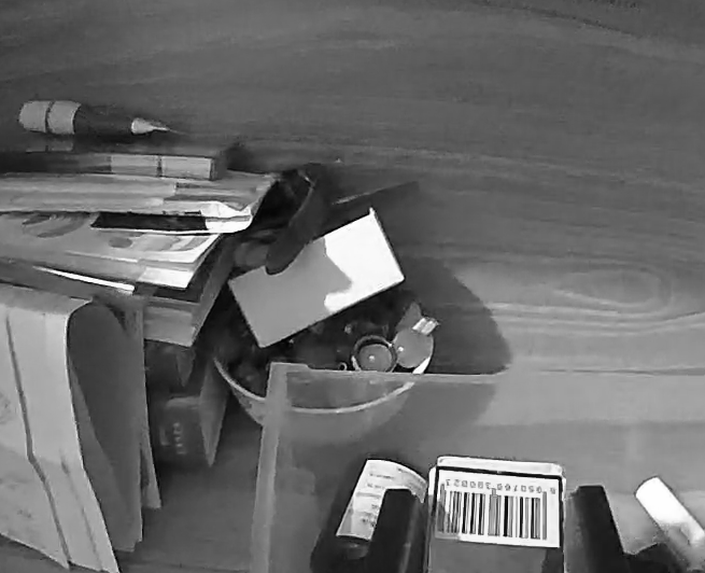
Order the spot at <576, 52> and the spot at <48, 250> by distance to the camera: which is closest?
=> The spot at <48, 250>.
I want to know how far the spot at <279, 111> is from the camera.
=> 33.0 cm.
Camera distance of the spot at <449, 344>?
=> 39.2 cm.
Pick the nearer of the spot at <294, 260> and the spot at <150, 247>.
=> The spot at <150, 247>.
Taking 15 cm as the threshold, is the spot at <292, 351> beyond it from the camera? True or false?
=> True.
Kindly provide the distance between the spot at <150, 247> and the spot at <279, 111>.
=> 12.7 cm.
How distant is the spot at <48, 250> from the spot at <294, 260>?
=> 10.8 cm.
